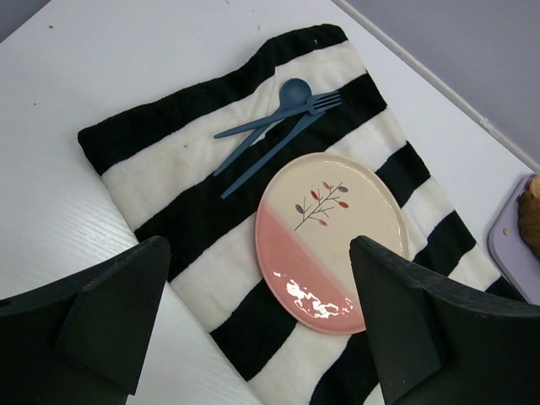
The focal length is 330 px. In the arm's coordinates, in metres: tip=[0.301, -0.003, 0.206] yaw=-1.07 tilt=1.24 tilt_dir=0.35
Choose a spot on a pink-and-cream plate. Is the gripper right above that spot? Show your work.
Pink-and-cream plate: pixel (323, 200)
Going straight down, the gripper lands at: (188, 280)
Error right in the image ~ 0.151 m
Error up in the image ~ 0.099 m
Image right, in the arm's axes = (cos(yaw), sin(yaw)) = (cos(-1.07), sin(-1.07)) = (0.480, -0.877)
Image up, in the arm's axes = (-sin(yaw), cos(yaw)) = (0.877, 0.480)
Move = error right * image right + error up * image up = 0.151 * (0.480, -0.877) + 0.099 * (0.877, 0.480) = (0.159, -0.085) m
Goal = tip + move = (0.301, -0.003) + (0.159, -0.085) = (0.460, -0.088) m
Distance to move = sqrt(0.159**2 + (-0.085)**2) = 0.180 m
Lined up (within 0.02 m)? 0.180 >= 0.02, so no
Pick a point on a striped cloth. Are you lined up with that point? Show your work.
Striped cloth: pixel (154, 153)
Going straight down, the gripper lands at: (188, 280)
Error right in the image ~ -0.043 m
Error up in the image ~ 0.121 m
Image right, in the arm's axes = (cos(yaw), sin(yaw)) = (cos(-1.07), sin(-1.07)) = (0.480, -0.877)
Image up, in the arm's axes = (-sin(yaw), cos(yaw)) = (0.877, 0.480)
Move = error right * image right + error up * image up = -0.043 * (0.480, -0.877) + 0.121 * (0.877, 0.480) = (0.085, 0.096) m
Goal = tip + move = (0.301, -0.003) + (0.085, 0.096) = (0.386, 0.093) m
Distance to move = sqrt(0.085**2 + 0.096**2) = 0.128 m
Lined up (within 0.02 m)? 0.128 >= 0.02, so no
